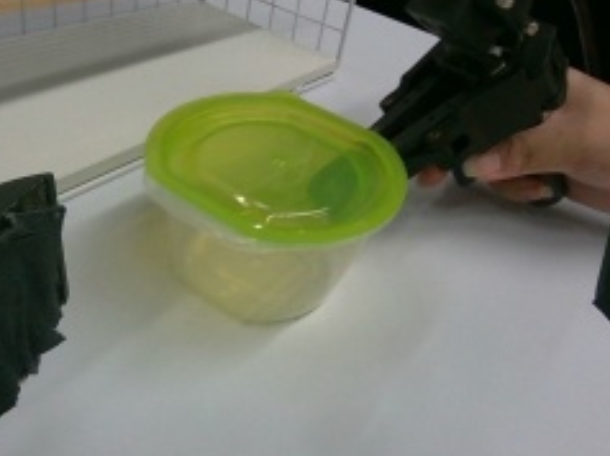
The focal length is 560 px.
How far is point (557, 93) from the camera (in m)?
0.26
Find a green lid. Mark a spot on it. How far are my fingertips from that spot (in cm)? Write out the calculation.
Where the fingertips would meet: at (326, 216), depth ≈ 11.4 cm
Green lid: at (293, 175), depth ≈ 24.6 cm
Ahead = object depth - fingertip depth = 24.6 - 11.4 = 13.2 cm
Right of the fingertips ≈ -0.3 cm
Down from the fingertips ≈ -0.9 cm
Straight-line distance = sqrt(ahead^2 + right^2 + down^2) = sqrt(13.2^2 + (-0.3)^2 + (-0.9)^2) = 13.2 cm
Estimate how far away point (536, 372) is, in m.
0.24
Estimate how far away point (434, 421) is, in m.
0.21
